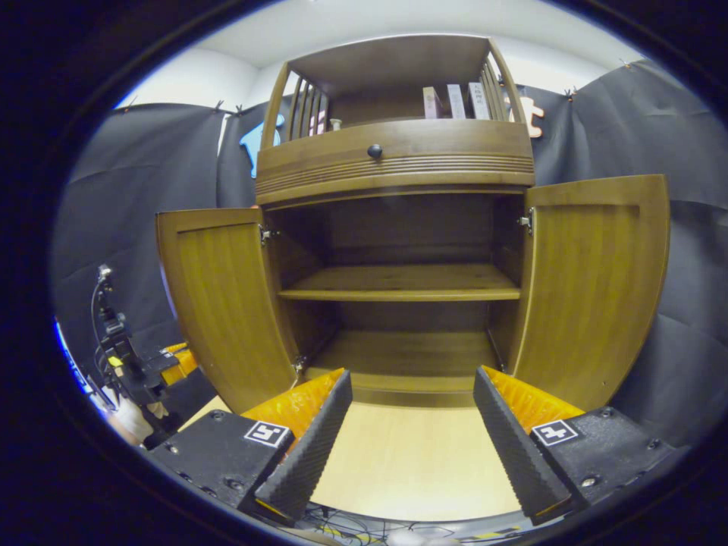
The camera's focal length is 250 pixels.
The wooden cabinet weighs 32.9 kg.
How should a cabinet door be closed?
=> Push it gently on its hinges
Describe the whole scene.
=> A brown wooden cabinet stands with both lower doors open, showing empty shelves inside. A few small items sit in the open compartment above its drawer, and dark cloth hangs around it. Black gripper fingers with orange parts reach in from the bottom, and another robotic device is at the left.
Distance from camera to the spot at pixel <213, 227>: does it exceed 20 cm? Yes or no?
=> yes
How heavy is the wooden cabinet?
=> The wooden cabinet weighs 32.9 kg.
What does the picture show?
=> A fisheye view of a gripper in front of an open brown wooden cabinet on a pale surface.
